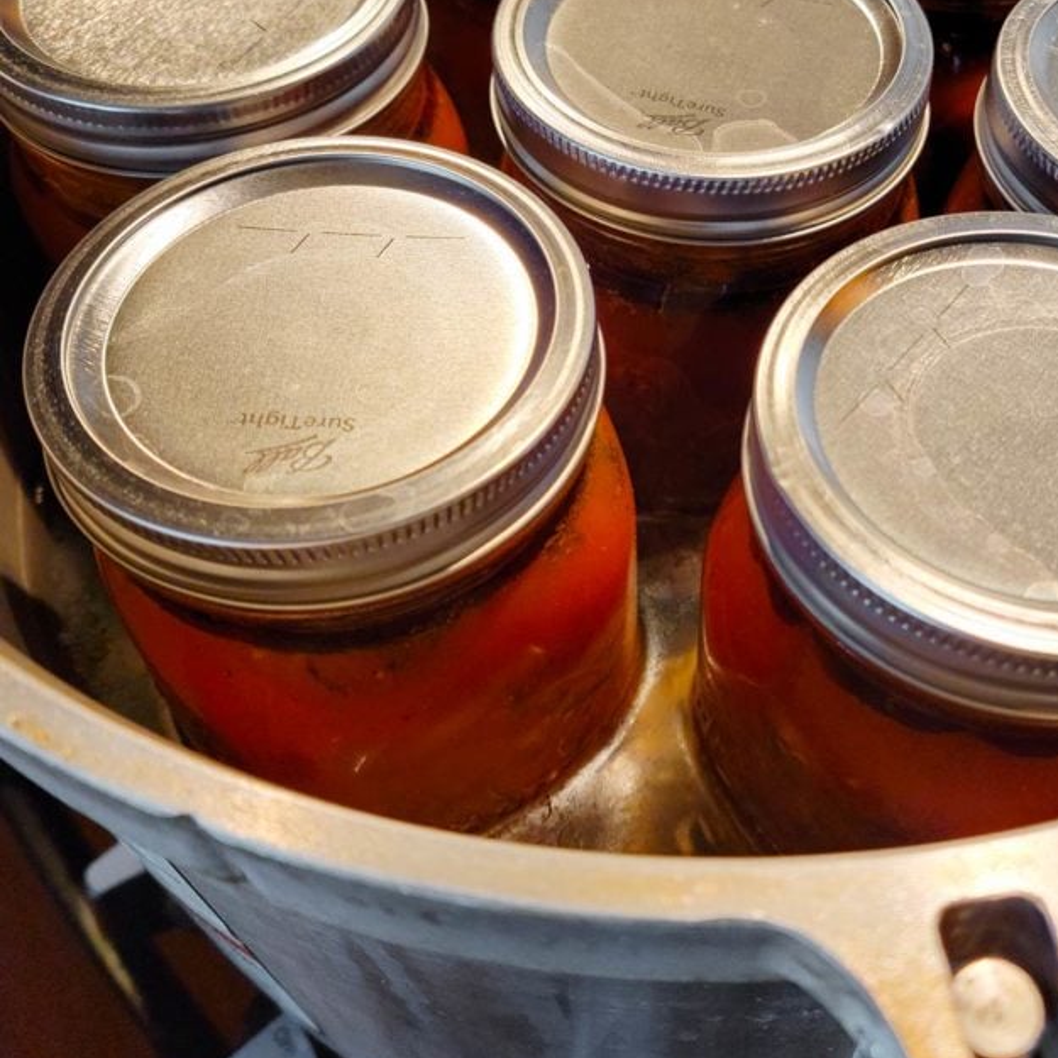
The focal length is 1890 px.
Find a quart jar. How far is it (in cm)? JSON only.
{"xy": [349, 471], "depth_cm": 28.3}
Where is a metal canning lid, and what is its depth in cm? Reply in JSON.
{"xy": [1035, 468], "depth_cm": 28.7}
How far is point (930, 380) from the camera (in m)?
0.298
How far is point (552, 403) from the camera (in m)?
0.289
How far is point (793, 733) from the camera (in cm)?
30.8
